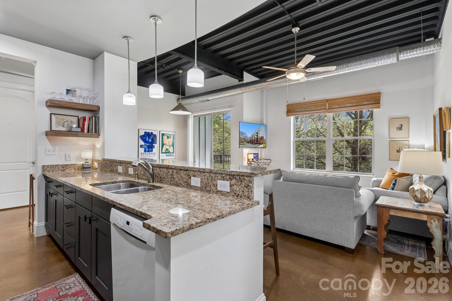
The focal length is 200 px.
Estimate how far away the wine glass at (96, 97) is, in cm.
317.0
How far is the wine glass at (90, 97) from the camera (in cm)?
318.1
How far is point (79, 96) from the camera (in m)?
2.958
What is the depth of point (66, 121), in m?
3.037
